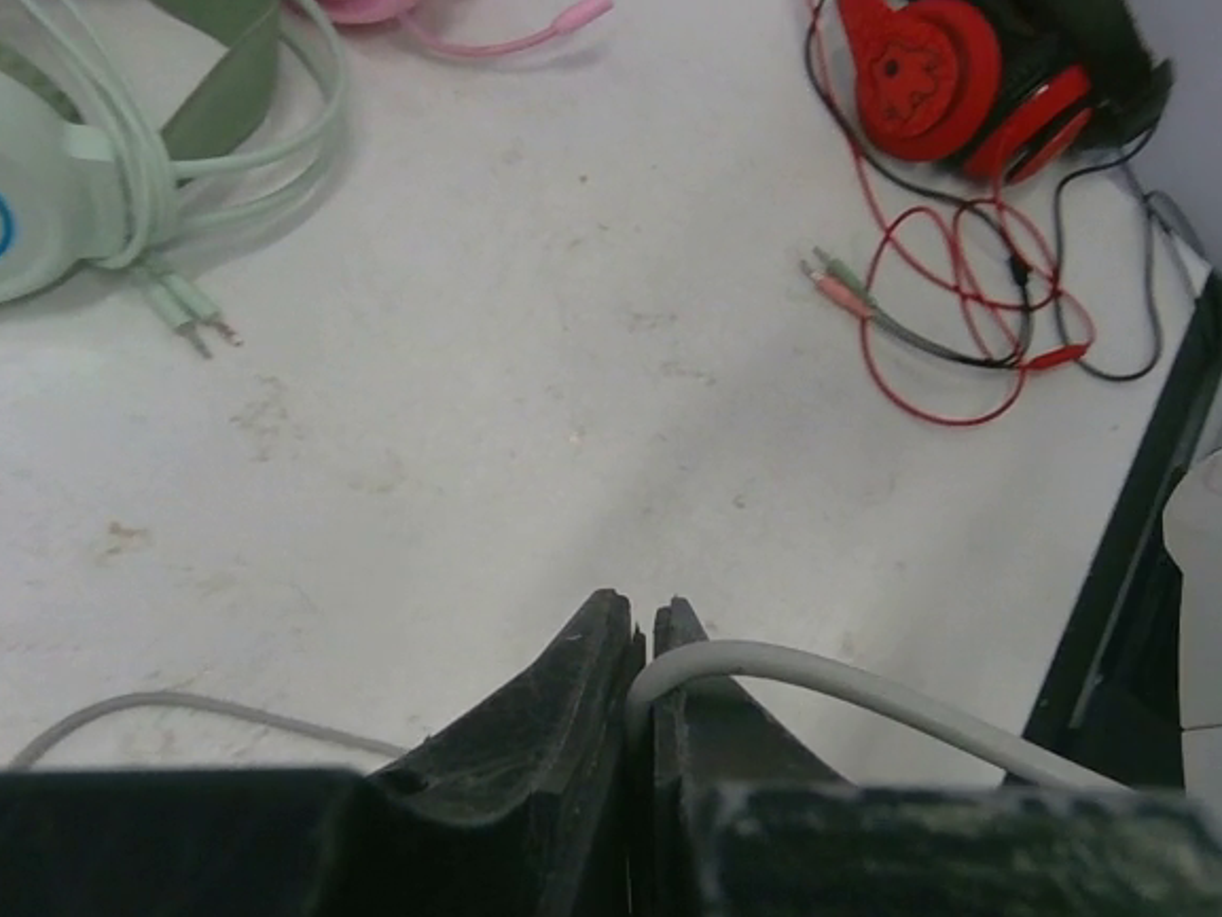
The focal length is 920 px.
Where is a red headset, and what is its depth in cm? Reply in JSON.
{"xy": [968, 79], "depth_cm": 49.8}
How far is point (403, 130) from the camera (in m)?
0.437
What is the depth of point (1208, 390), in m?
0.599
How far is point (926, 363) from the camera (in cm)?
50.6
